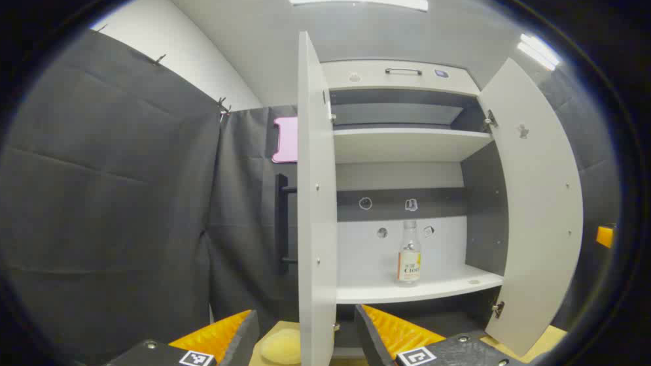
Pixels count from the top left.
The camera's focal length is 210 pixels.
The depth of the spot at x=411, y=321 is 0.54 meters.
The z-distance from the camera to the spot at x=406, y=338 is 0.09 meters.
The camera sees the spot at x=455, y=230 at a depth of 0.71 meters.
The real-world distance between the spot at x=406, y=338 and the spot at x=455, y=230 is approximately 0.78 meters.
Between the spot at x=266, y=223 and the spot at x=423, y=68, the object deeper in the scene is the spot at x=266, y=223.
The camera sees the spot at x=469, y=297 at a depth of 0.52 meters.
